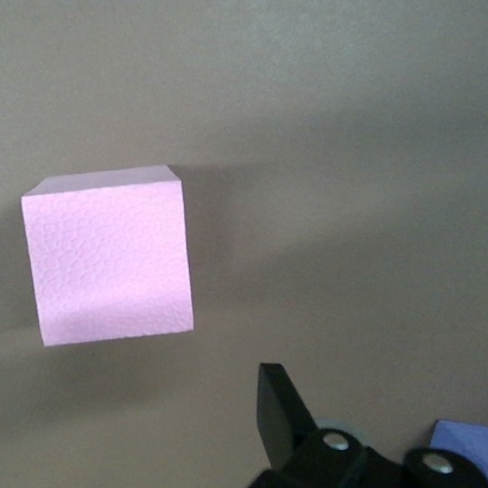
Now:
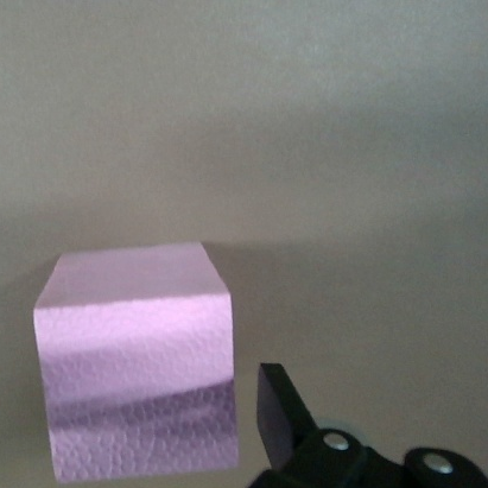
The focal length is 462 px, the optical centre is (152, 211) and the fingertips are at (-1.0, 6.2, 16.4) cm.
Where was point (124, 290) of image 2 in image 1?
[96, 184]
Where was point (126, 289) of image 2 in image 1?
[98, 183]
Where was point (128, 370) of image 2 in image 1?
[98, 247]
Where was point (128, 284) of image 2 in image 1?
[100, 182]
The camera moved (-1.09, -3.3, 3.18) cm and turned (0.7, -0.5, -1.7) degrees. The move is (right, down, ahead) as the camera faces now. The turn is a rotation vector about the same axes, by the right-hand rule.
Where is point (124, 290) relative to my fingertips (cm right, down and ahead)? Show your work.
Match in image 1: (96, 184)
Lens distortion: small
Without the rotation = (96, 184) rotated by (-0.7, 0.5, 1.7) degrees = (101, 188)
Shift in y = 188 - 290 = -102 px
Pixels from centre = 188 - 211 = -23 px
Depth = (focal length × move down - pixels from centre × move ahead) / shift = (462 × (-3.3) - (-23) × 3.18) / (-102) = (-1524.6 - (-73.14)) / (-102) = -1451.46 / (-102) = 14.2 cm
Right of the camera = (x - centre x) × depth / focal length = (124 - 152) × 14.2 / 462 = -0.9 cm
Down from the camera = (y - centre y) × depth / focal length = (290 - 211) × 14.2 / 462 = 2.4 cm
Offset = (right, down, depth) - fingertips = (-0.9, 2.4, 14.2) - (-1.0, 6.2, 16.4) = (0.1, -3.8, -2.2) cm
Between the fingers? no
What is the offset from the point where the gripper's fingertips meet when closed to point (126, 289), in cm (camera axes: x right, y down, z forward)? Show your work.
Match in image 1: (98, 183)
Lens distortion: small
Without the rotation = (98, 183) rotated by (-0.7, 0.5, 1.7) degrees = (103, 187)
Shift in y = 187 - 289 = -102 px
Pixels from centre = 187 - 211 = -24 px
Depth = (focal length × move down - pixels from centre × move ahead) / shift = (462 × (-3.3) - (-24) × 3.18) / (-102) = (-1524.6 - (-76.32)) / (-102) = -1448.28 / (-102) = 14.2 cm
Right of the camera = (x - centre x) × depth / focal length = (126 - 152) × 14.2 / 462 = -0.8 cm
Down from the camera = (y - centre y) × depth / focal length = (289 - 211) × 14.2 / 462 = 2.4 cm
Offset = (right, down, depth) - fingertips = (-0.8, 2.4, 14.2) - (-1.0, 6.2, 16.4) = (0.2, -3.8, -2.2) cm
Between the fingers? no
